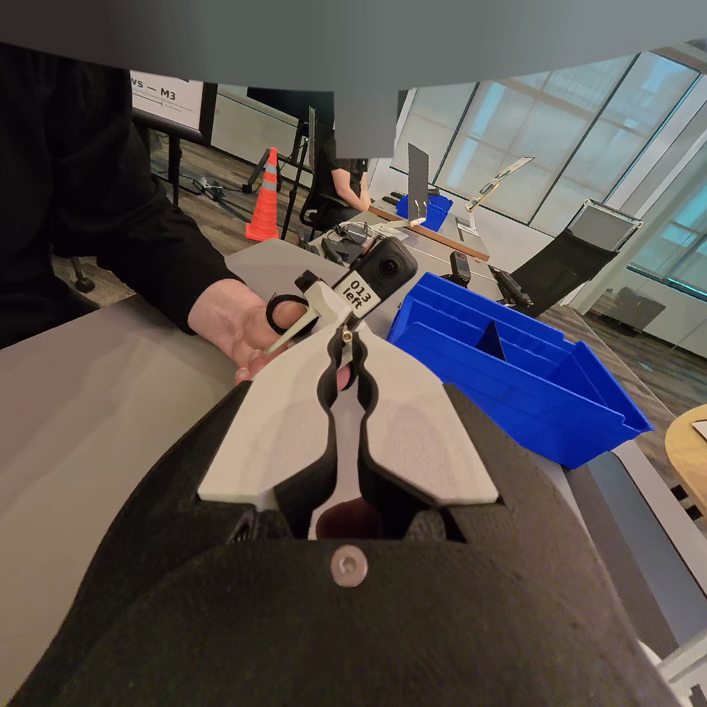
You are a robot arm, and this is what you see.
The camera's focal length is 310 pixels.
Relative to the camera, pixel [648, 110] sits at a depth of 374 centimeters.
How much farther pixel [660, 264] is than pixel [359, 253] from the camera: 313 centimeters.
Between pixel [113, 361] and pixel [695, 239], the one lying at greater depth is pixel [695, 239].
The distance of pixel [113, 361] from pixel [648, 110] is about 588 centimeters.
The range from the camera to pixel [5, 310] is 26 centimeters.
